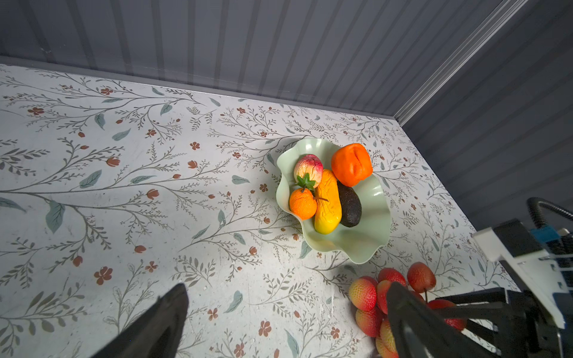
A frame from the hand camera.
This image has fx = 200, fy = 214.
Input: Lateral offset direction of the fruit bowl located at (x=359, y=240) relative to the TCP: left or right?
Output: right
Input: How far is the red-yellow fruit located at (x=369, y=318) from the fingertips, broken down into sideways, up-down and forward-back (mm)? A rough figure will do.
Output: right: 118 mm, then down: 205 mm, then forward: 109 mm
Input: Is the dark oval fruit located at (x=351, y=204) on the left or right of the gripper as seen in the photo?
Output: right
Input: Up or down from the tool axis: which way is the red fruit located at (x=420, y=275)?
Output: down
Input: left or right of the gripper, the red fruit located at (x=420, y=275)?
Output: right
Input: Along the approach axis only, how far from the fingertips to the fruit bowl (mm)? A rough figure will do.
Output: 200 mm
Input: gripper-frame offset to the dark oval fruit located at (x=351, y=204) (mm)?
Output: right: 118 mm, then down: 112 mm, then forward: 240 mm
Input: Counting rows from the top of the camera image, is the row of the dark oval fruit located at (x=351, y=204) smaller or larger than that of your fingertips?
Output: smaller
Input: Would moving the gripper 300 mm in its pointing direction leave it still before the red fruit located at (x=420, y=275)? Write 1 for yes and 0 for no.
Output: 0
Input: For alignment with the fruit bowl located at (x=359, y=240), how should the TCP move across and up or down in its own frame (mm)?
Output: right: 126 mm, then down: 155 mm
